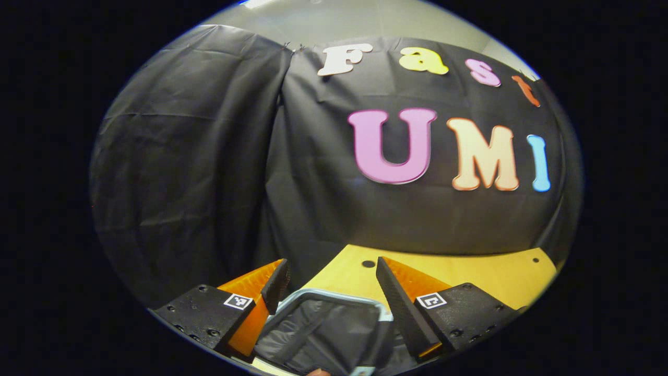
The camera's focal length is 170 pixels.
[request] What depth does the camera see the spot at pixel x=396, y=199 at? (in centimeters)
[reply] about 60.2 centimeters
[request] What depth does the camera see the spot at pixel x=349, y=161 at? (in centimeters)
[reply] about 65.5 centimeters
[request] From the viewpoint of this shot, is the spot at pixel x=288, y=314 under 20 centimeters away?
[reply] no
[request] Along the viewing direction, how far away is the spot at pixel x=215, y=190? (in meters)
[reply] about 0.563 meters
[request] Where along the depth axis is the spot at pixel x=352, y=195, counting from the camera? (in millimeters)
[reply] about 682 millimeters
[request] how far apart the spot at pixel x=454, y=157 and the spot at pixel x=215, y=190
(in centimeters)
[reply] about 93.8 centimeters
